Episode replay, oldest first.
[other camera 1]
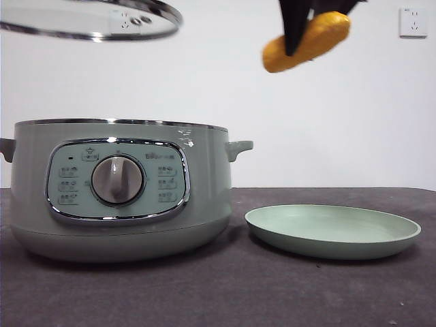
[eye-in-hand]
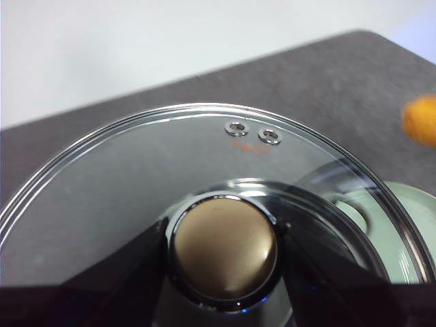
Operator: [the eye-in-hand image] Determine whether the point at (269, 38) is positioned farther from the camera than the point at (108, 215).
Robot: yes
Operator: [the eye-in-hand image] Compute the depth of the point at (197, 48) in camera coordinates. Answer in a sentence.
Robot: That's 0.724 meters.
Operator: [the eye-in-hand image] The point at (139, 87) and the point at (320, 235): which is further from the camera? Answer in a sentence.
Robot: It would be the point at (139, 87).
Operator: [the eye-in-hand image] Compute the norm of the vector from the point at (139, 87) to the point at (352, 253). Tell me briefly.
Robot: Close to 0.657 meters.
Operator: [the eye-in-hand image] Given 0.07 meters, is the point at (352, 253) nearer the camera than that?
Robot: no
